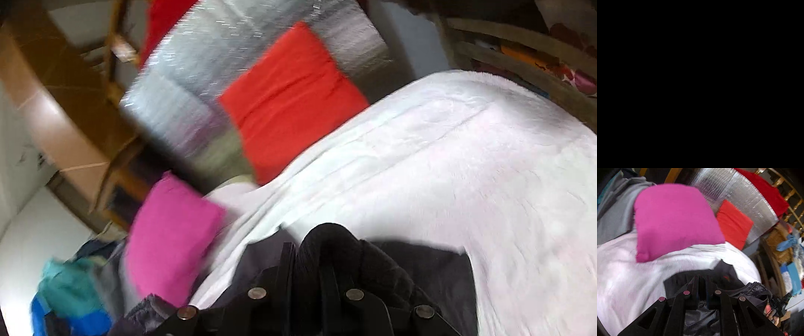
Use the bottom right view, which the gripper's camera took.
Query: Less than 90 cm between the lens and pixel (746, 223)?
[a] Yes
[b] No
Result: [a]
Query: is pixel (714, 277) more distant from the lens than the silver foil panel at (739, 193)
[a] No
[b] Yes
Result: [a]
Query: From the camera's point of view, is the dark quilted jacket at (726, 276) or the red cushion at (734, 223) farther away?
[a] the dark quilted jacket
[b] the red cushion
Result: [b]
